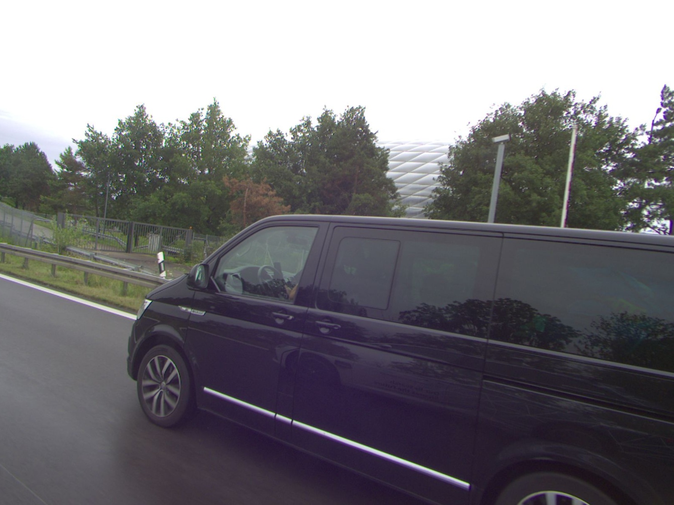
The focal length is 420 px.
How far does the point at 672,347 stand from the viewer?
1.96 m

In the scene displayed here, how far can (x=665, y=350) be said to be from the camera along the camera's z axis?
1.94 m

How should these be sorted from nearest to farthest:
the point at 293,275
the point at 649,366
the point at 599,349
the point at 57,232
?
the point at 649,366
the point at 599,349
the point at 293,275
the point at 57,232

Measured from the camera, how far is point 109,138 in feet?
134

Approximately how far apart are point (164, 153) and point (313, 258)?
4211 centimetres

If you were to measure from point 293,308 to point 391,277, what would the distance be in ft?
2.40

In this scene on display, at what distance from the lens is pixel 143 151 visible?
133 feet

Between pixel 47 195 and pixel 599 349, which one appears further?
pixel 47 195

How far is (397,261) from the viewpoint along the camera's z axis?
2.62 m

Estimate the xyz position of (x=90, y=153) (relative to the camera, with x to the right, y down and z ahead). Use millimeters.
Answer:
(-23098, -8937, 38359)

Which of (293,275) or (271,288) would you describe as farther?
(293,275)

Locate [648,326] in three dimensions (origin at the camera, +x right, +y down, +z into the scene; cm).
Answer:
(145, 33, 199)

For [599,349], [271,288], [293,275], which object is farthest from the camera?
[293,275]

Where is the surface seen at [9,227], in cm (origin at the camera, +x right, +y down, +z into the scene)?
(-1928, -139, 2388)

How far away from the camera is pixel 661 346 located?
1.88 meters

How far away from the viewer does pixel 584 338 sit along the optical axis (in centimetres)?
199

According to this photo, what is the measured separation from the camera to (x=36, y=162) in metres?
59.2

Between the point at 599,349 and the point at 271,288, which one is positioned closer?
the point at 599,349

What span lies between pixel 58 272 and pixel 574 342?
14882 millimetres

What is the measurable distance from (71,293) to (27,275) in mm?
3354

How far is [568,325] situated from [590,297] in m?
0.24

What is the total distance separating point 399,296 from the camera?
8.45 feet

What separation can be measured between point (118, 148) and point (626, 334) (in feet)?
140
